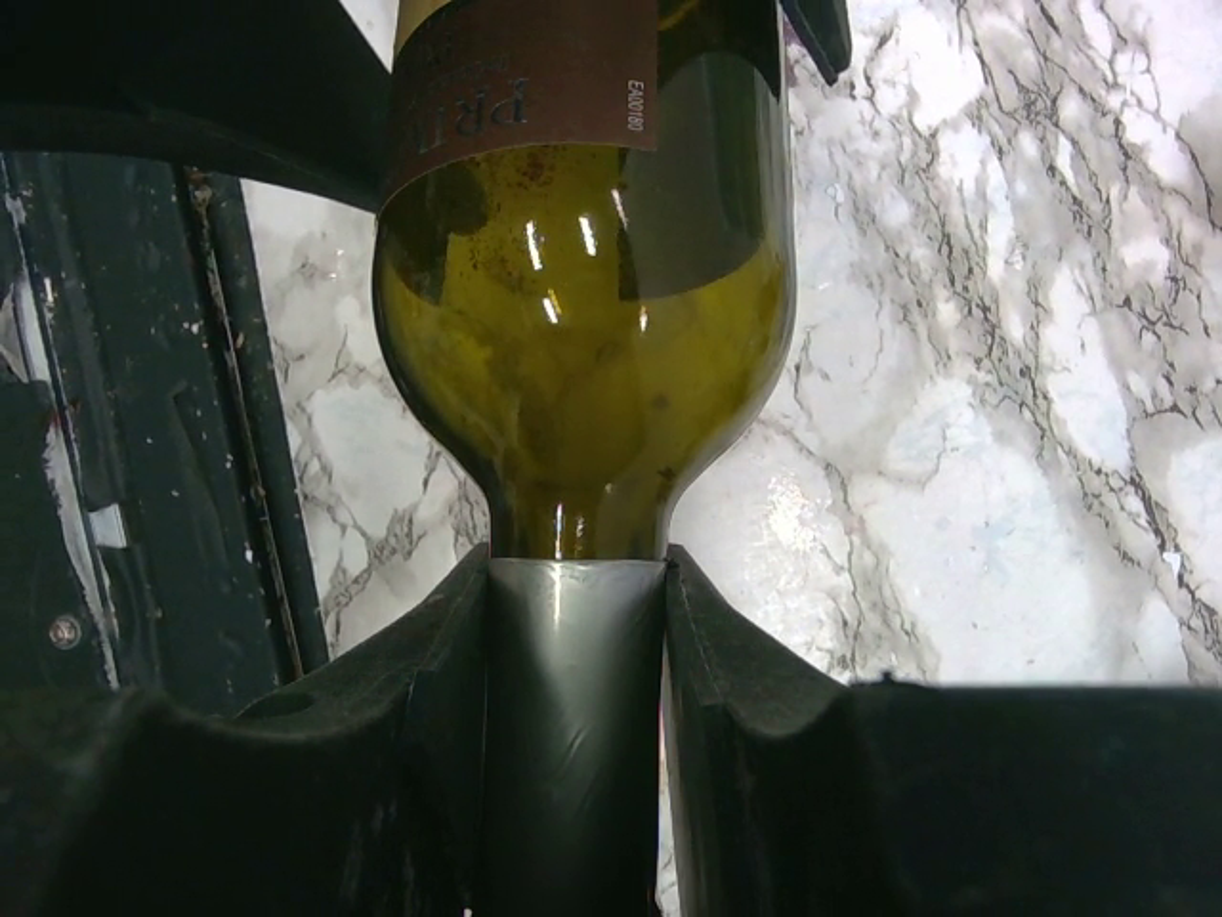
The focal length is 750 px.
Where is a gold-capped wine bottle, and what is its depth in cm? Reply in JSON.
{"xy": [583, 272], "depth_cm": 10.2}
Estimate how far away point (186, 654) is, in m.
0.28
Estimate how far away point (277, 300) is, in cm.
27.8
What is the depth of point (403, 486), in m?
0.28
